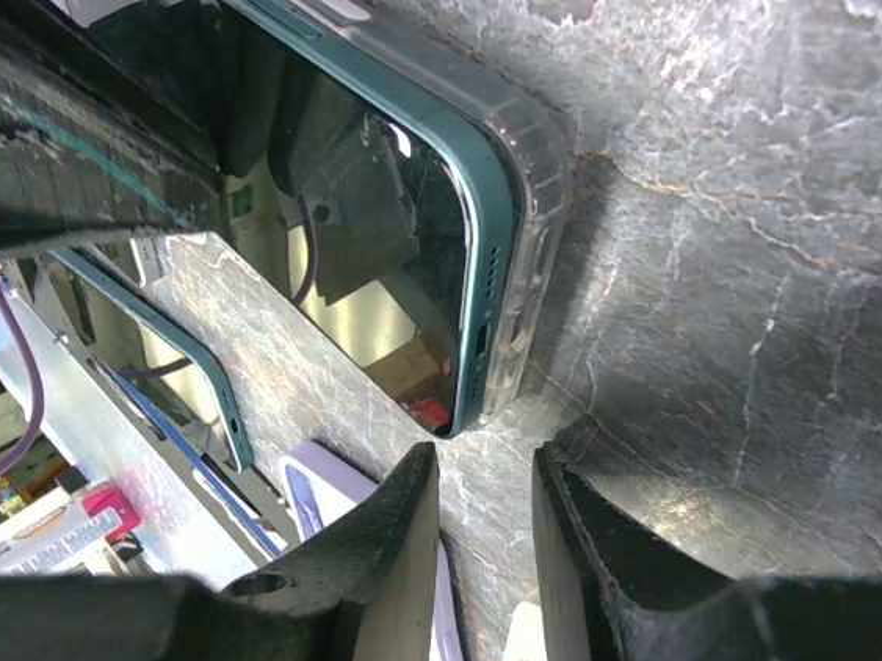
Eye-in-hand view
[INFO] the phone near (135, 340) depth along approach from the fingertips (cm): 12.8
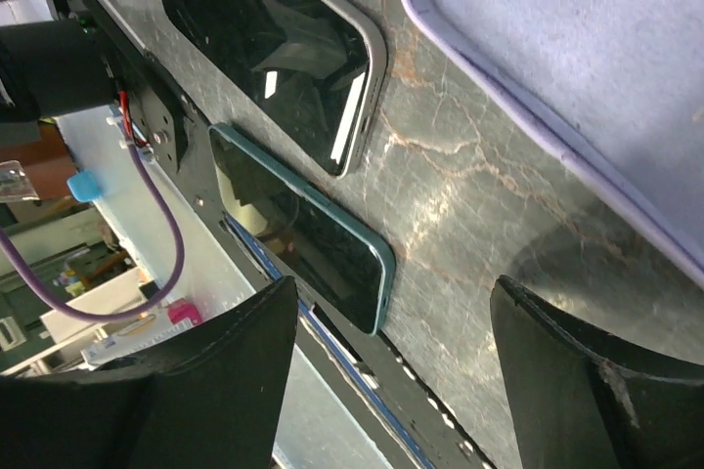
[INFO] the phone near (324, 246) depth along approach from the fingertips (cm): 5.4
